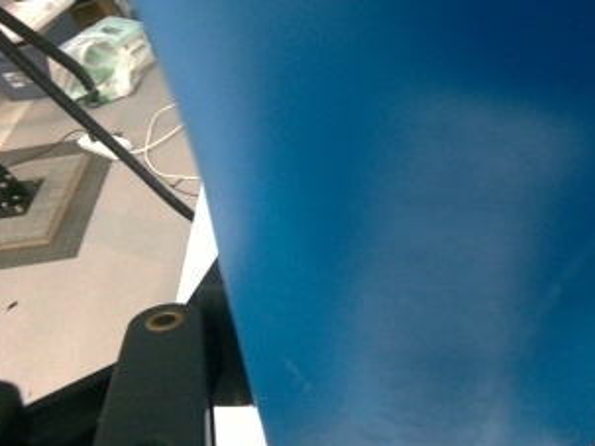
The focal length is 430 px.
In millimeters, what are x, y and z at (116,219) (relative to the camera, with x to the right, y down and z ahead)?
(-598, -14, 1489)

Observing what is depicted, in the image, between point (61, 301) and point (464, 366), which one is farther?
point (61, 301)

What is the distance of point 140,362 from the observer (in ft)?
0.234

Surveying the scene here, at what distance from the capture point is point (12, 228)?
5.100 ft

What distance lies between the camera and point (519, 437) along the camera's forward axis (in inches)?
2.63

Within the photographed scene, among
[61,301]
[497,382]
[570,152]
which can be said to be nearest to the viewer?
[570,152]

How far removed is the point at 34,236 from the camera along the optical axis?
1506 millimetres

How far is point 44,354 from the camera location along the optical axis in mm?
1180

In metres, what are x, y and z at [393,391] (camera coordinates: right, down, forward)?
(0.015, 0.026, 0.064)

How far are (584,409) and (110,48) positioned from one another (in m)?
2.329

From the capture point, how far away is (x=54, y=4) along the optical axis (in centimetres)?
215.3

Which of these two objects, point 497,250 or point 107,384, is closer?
point 497,250

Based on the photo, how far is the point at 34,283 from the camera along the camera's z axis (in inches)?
53.55

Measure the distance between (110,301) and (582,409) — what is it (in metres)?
1.330

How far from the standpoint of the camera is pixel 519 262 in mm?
46

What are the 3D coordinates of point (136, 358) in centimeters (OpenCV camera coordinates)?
(-2.6, 2.2, 7.2)

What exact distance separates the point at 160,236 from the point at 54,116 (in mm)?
1090

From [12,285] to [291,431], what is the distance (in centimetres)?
155.7

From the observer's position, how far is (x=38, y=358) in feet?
3.863

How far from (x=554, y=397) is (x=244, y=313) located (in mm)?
48

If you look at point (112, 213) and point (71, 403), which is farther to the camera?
point (112, 213)

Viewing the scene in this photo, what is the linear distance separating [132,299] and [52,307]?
242mm

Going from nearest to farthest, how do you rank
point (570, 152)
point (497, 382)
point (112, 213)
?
point (570, 152), point (497, 382), point (112, 213)
